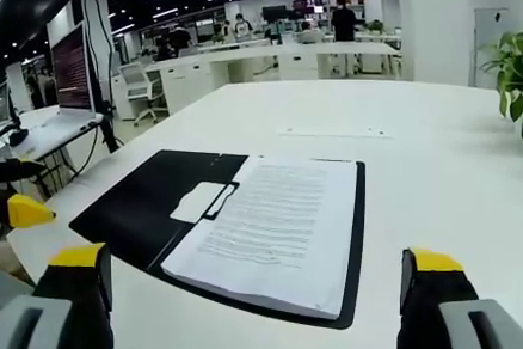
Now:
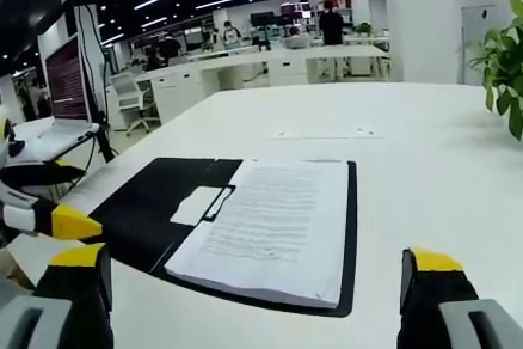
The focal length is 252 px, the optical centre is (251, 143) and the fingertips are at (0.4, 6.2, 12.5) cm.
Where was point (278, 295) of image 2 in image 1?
[278, 303]
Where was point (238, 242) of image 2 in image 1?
[238, 243]
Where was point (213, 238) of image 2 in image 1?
[212, 238]
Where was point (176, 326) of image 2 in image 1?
[171, 329]
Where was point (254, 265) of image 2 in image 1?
[255, 269]
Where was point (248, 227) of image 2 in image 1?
[250, 228]
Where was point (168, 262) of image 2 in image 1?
[166, 261]
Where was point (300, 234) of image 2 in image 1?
[303, 238]
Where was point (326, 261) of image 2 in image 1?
[329, 268]
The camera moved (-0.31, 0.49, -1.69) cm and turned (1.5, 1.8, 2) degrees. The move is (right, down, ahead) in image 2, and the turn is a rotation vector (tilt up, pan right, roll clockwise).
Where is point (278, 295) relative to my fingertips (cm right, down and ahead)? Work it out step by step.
In image 1: (278, 303)
Lens distortion: too large to triangulate
Depth ≈ 23.0 cm
Right of the camera ≈ 2.9 cm
Down from the camera ≈ 16.1 cm
From the fingertips = (right, down, depth) - fingertips = (2.9, 16.1, 23.0) - (0.4, 6.2, 12.5) = (2.5, 9.9, 10.5) cm
Would closing now pinch that exact spot? no
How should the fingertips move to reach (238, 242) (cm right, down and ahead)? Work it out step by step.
In image 1: (238, 243)
Lens distortion: small
Corrected for the turn = (238, 243) rotated by (-1.5, -1.8, -2) degrees = (234, 251)
Disparity in y = 251 - 242 = 9 px, too small to triangulate
Depth ≈ 31.5 cm
Right of the camera ≈ -1.7 cm
Down from the camera ≈ 13.0 cm
From the fingertips = (right, down, depth) - fingertips = (-1.7, 13.0, 31.5) - (0.4, 6.2, 12.5) = (-2.1, 6.8, 19.0) cm
Would closing now pinch that exact spot? no
